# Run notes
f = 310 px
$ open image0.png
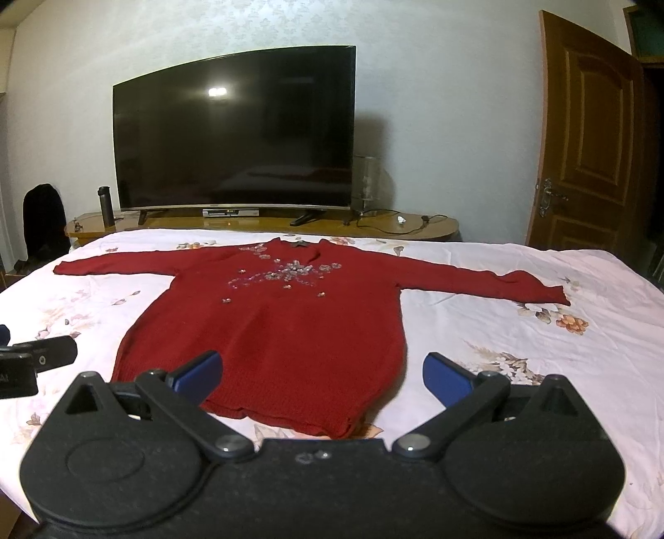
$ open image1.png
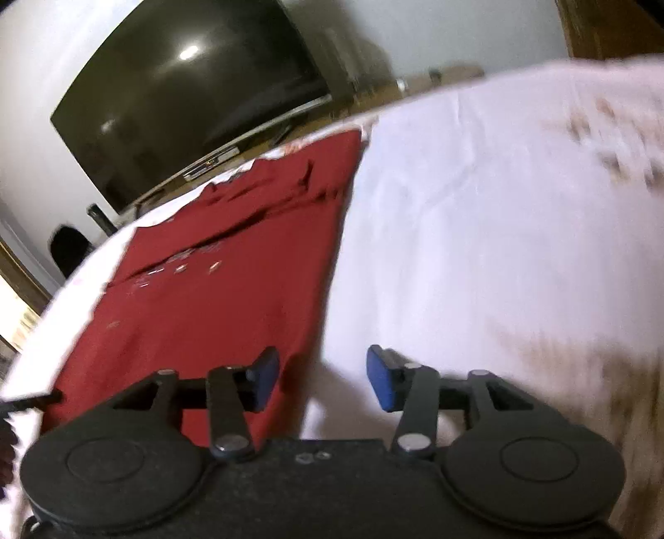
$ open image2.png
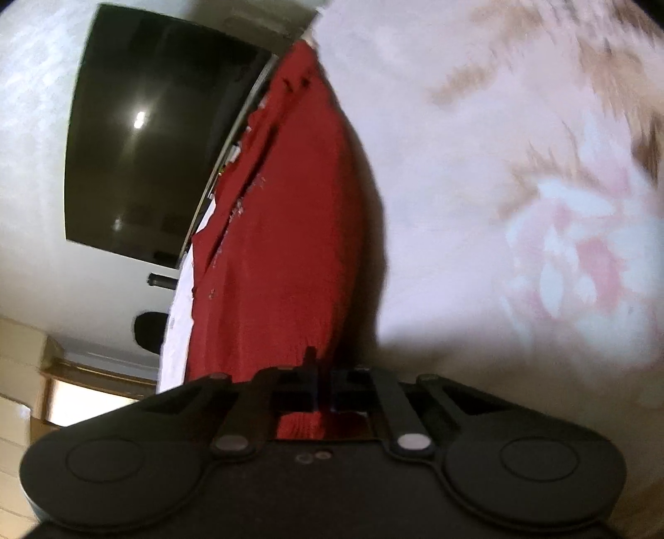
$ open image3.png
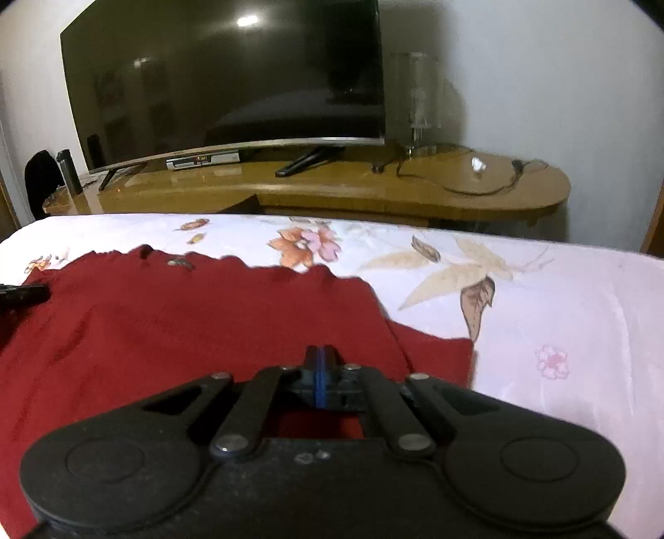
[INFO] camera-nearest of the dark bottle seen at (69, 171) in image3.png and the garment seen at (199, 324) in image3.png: The garment.
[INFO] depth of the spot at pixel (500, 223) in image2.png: 10 cm.
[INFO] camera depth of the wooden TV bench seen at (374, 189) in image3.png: 59 cm.
